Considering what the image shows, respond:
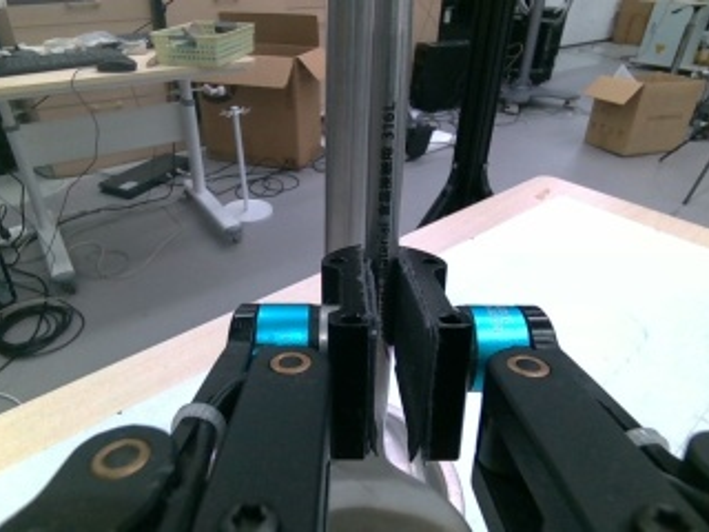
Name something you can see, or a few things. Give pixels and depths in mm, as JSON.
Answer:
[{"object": "shaft", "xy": [391, 134], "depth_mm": 114}]

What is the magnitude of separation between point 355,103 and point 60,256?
65.81 inches

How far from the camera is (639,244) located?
559 millimetres

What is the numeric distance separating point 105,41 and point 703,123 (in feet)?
10.464

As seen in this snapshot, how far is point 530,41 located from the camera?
3.440 metres

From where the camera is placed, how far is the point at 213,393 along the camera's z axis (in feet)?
0.231

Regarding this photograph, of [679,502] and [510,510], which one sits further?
[510,510]

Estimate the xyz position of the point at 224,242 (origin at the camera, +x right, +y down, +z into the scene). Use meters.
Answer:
(-0.485, -0.087, 1.778)

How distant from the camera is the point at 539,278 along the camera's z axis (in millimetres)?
494

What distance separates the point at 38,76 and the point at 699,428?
1.465m

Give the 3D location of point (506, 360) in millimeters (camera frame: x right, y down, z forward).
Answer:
(23, 14, 73)

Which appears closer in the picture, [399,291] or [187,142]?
[399,291]

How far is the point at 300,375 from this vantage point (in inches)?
2.66

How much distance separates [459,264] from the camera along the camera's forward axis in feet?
1.670

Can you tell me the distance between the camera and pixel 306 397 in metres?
0.063

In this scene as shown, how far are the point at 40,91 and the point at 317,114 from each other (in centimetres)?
138.5

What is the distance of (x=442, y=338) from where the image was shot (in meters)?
0.080
